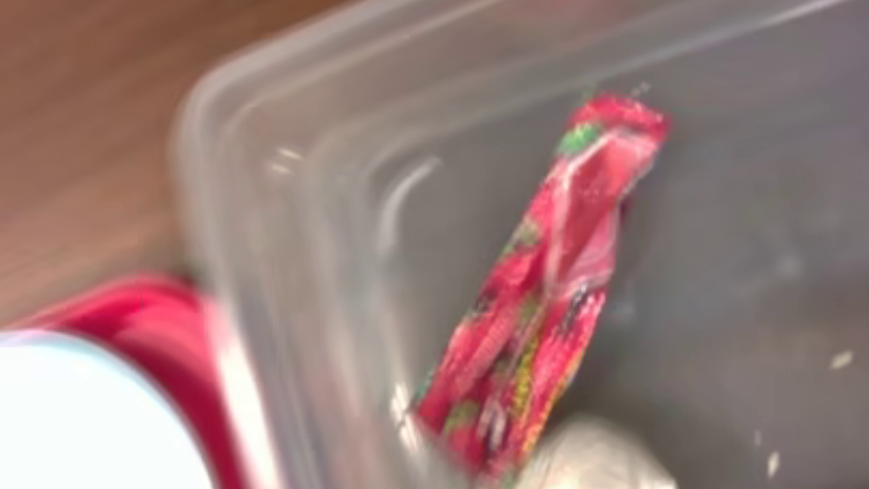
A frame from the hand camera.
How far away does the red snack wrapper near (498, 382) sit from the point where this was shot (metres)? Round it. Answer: 0.24 metres
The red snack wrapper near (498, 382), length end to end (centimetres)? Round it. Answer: 13 centimetres
